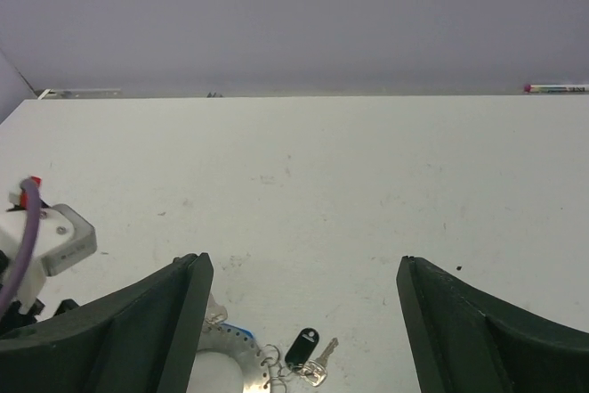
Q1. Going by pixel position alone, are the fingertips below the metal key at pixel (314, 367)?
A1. No.

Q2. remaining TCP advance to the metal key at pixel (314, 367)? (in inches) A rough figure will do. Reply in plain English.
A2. Around 2 inches to go.

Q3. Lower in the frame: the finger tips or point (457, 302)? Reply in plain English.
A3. Point (457, 302) is lower in the frame.

